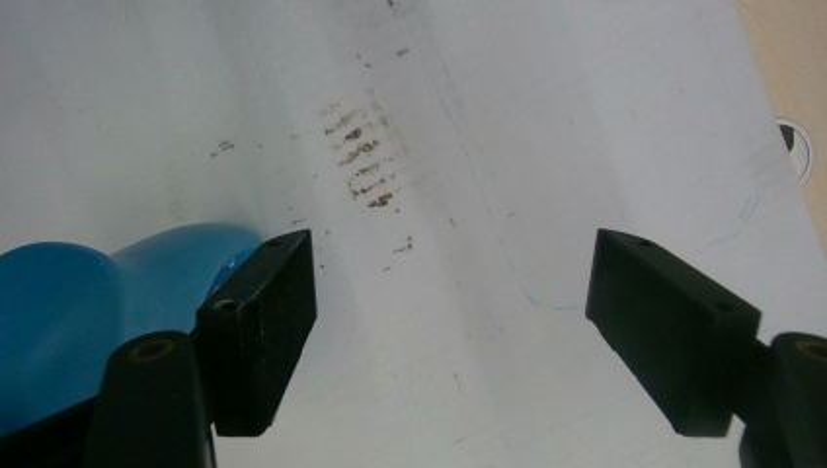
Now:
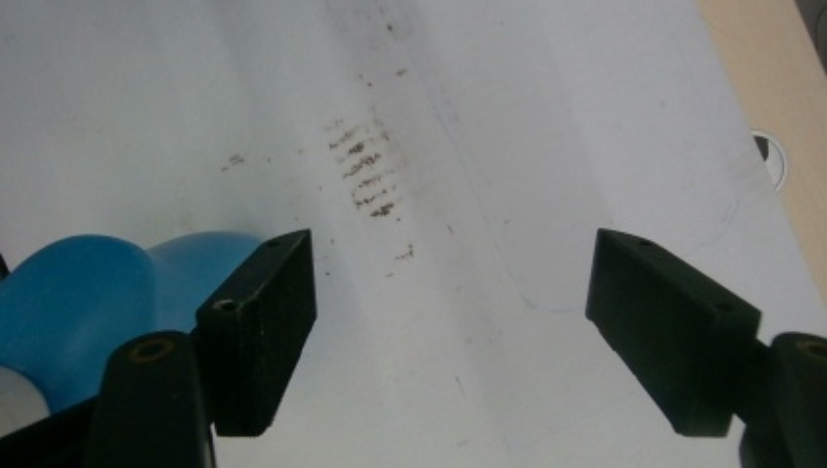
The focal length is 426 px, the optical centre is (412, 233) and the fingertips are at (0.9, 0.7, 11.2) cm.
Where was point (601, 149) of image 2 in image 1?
[615, 138]
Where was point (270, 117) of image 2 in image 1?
[261, 100]
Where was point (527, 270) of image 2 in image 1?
[531, 265]
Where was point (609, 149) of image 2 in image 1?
[623, 138]
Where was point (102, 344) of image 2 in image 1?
[68, 357]
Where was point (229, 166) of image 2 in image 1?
[218, 152]
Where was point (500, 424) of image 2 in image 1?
[498, 421]
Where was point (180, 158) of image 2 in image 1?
[167, 144]
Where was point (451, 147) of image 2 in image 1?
[454, 134]
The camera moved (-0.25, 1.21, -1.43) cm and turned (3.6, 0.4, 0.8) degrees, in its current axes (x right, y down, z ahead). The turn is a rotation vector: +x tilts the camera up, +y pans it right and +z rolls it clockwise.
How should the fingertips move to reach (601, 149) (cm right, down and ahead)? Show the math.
In image 1: (615, 138)
Lens distortion: small
Corrected for the turn = (615, 138) rotated by (-3.6, -0.4, -0.8) degrees = (608, 163)
Shift in y = 163 - 149 = 14 px
Pixels from centre = 163 - 233 = -70 px
Depth = (focal length * move down - pixels from centre * move ahead) / shift = (426 * 1.21 - (-70) * (-1.43)) / 14 = (515.46 - 100.1) / 14 = 415.36 / 14 = 29.7 cm
Right of the camera = (x - centre x) * depth / focal length = (601 - 412) * 29.7 / 426 = 13.2 cm
Down from the camera = (y - centre y) * depth / focal length = (149 - 233) * 29.7 / 426 = -5.9 cm
From the fingertips = (right, down, depth) - fingertips = (13.2, -5.9, 29.7) - (0.9, 0.7, 11.2) = (12.3, -6.6, 18.5) cm
Between the fingers? no
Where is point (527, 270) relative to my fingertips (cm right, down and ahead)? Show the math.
In image 1: (531, 265)
Lens distortion: small
Corrected for the turn = (531, 265) rotated by (-3.6, -0.4, -0.8) degrees = (529, 290)
Shift in y = 290 - 270 = 20 px
Pixels from centre = 290 - 233 = 57 px
Depth = (focal length * move down - pixels from centre * move ahead) / shift = (426 * 1.21 - 57 * (-1.43)) / 20 = (515.46 - (-81.51)) / 20 = 596.97 / 20 = 29.8 cm
Right of the camera = (x - centre x) * depth / focal length = (527 - 412) * 29.8 / 426 = 8.0 cm
Down from the camera = (y - centre y) * depth / focal length = (270 - 233) * 29.8 / 426 = 2.6 cm
From the fingertips = (right, down, depth) - fingertips = (8.0, 2.6, 29.8) - (0.9, 0.7, 11.2) = (7.1, 1.9, 18.6) cm
Between the fingers? no
